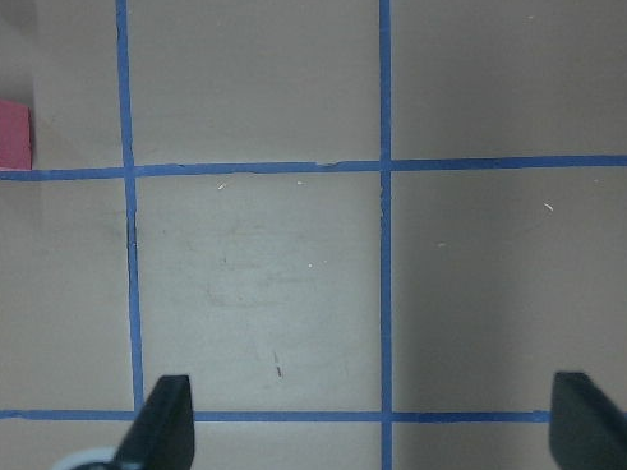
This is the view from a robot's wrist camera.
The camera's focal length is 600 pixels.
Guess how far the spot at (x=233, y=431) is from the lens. around 58.1 cm
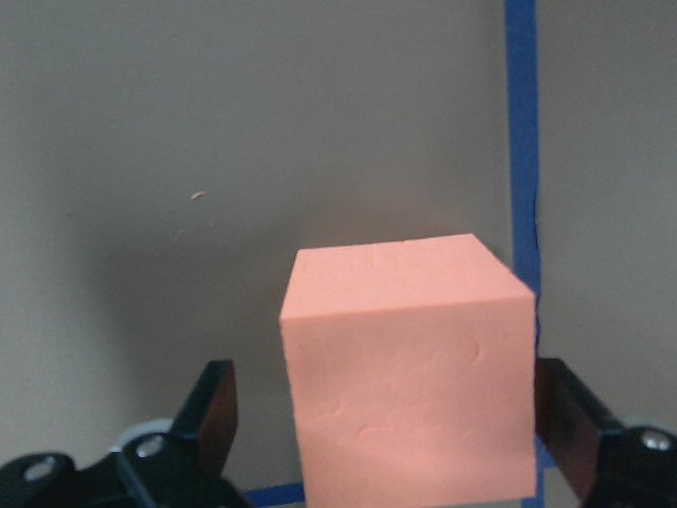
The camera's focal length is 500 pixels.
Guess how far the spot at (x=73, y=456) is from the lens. around 19.8 cm
